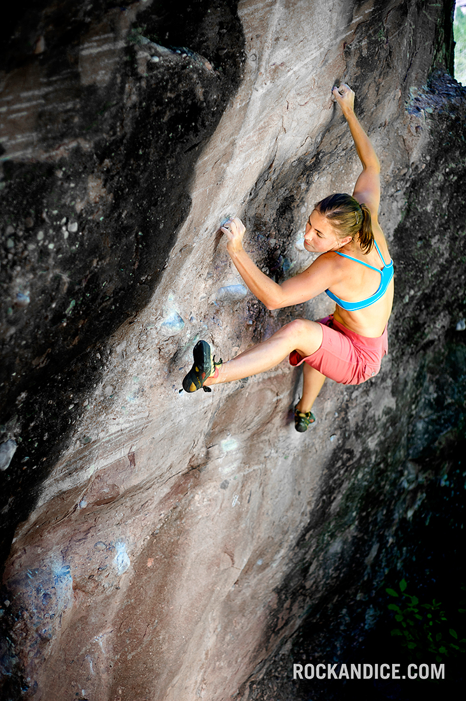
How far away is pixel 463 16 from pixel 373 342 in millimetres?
2836

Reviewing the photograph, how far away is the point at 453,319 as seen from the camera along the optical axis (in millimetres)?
4043

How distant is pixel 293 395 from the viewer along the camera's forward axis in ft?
10.9

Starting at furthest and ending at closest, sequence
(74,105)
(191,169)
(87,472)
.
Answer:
1. (87,472)
2. (191,169)
3. (74,105)

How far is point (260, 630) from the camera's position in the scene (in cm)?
370

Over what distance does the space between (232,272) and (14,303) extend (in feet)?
4.12

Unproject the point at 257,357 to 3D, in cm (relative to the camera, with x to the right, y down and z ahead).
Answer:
(12, 3, 225)

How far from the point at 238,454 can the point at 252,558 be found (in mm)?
862

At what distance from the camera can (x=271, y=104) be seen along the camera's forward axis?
223 cm

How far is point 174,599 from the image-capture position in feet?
9.84

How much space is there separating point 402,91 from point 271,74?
57.0 inches

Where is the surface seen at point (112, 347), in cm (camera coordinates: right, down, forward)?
(-55, -1, 219)

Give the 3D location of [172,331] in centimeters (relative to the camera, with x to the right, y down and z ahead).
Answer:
(-30, -9, 238)

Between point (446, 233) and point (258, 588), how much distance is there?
3.02 metres

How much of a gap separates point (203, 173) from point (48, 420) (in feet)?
4.16

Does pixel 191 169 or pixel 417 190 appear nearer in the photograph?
pixel 191 169

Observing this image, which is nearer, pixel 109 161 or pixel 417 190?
pixel 109 161

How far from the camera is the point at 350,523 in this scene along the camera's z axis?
3.99 metres

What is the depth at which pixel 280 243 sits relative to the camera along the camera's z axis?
9.29 feet

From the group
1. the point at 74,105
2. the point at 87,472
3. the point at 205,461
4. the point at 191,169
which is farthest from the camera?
the point at 205,461

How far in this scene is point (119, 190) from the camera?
176 centimetres

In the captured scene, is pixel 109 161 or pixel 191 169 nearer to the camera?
pixel 109 161

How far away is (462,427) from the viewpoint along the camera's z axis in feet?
14.0
